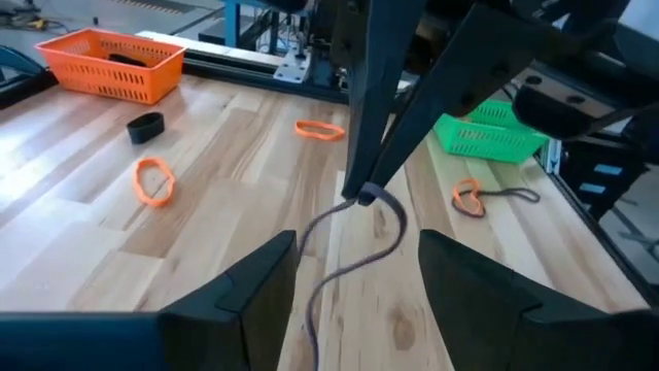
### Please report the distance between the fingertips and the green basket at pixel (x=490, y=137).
Looks like 43.2 centimeters.

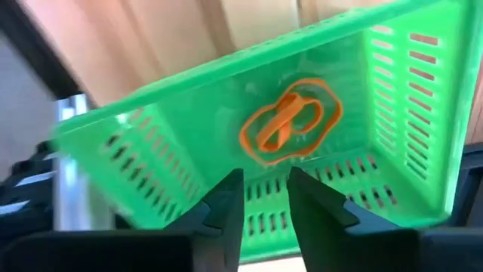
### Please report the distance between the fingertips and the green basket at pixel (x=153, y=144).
Looks like 7.5 centimeters.

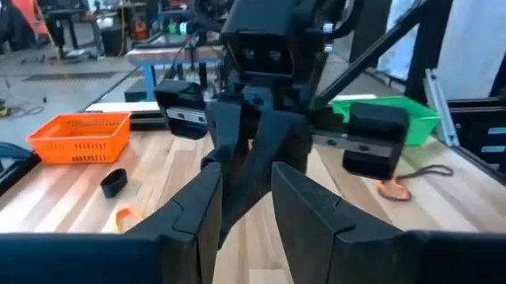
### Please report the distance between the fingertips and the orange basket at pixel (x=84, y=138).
Looks like 43.4 centimeters.

